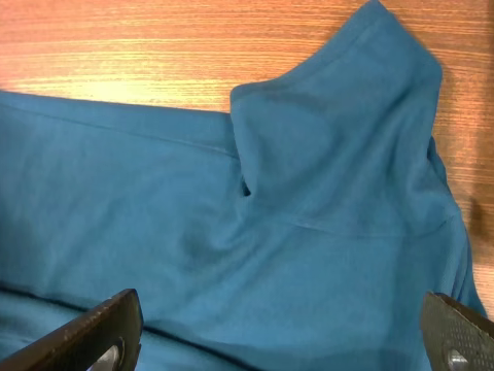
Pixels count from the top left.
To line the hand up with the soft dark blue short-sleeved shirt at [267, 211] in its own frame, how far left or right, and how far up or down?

Left: 1.9 cm; down: 6.9 cm

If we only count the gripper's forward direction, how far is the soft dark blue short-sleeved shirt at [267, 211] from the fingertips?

About 18.0 cm

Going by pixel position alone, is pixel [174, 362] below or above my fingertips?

Below

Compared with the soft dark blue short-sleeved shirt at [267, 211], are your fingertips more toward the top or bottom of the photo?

Bottom

